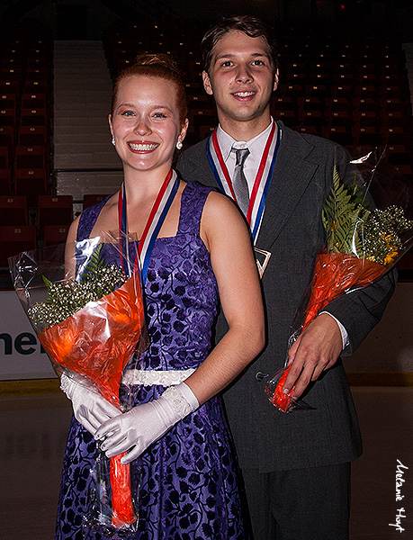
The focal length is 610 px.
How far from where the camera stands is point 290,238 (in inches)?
68.2

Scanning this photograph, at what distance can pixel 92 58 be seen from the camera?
11500mm

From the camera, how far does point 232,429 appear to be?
1.74m

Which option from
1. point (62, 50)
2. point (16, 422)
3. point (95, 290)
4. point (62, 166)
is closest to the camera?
point (95, 290)

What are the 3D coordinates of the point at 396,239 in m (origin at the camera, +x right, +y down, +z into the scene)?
(0.47, -0.07, 1.51)

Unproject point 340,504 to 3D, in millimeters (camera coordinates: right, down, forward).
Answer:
(367, 641, 1666)

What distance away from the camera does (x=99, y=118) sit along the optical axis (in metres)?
9.78

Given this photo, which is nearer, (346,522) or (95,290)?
(95,290)

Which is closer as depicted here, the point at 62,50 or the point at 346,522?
the point at 346,522

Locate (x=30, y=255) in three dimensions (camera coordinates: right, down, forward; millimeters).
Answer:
(-399, -34, 1377)

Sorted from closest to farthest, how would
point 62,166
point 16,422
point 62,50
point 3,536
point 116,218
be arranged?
1. point 116,218
2. point 3,536
3. point 16,422
4. point 62,166
5. point 62,50

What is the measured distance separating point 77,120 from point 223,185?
334 inches

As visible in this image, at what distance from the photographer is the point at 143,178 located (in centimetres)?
158

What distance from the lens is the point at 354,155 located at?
5.60 ft

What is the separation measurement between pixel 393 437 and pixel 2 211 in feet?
14.6

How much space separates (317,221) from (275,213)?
0.12 m

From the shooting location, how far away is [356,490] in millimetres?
3367

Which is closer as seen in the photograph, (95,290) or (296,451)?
(95,290)

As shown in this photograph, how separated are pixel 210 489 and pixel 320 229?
0.77m

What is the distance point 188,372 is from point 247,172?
69 cm

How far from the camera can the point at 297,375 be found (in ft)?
4.80

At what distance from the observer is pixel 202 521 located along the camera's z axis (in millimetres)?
1374

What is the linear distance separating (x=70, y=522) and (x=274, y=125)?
1.26 metres
